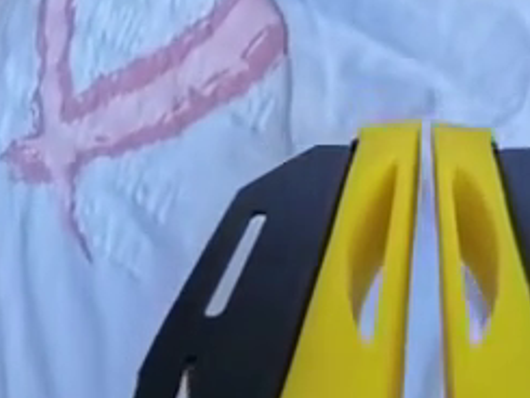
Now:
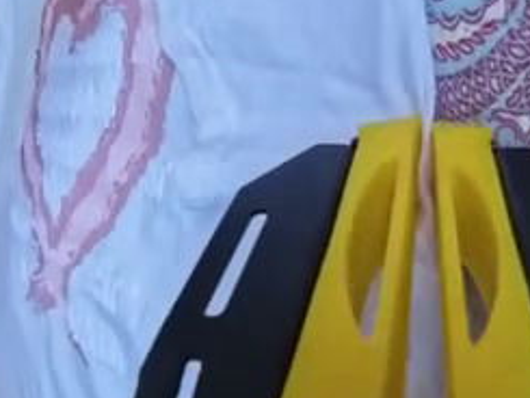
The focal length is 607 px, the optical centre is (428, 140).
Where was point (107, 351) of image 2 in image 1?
[131, 257]
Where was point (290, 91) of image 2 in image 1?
[471, 88]
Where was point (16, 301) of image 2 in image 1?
out of view
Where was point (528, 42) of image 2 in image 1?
out of view
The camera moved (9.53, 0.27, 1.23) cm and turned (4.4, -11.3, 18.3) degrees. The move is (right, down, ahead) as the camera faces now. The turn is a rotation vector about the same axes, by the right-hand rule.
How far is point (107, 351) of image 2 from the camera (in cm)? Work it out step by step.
Same point in image 1: (131, 257)
Lens distortion: too large to triangulate
Depth by eye ≈ 26.1 cm
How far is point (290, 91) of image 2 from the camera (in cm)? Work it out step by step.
Same point in image 1: (471, 88)
Lens distortion: small
Without the rotation = (471, 88) rotated by (-4.4, 11.3, -18.3) degrees = (580, 103)
Parallax in x = 580 - 290 = 290 px
Pixels from centre = 580 - 428 = 152 px
Depth = (focal length * move right - pixels from centre * move ahead) / parallax = (607 * 9.53 - 152 * 1.23) / 290 = (5784.71 - 186.96) / 290 = 5597.75 / 290 = 19.3 cm
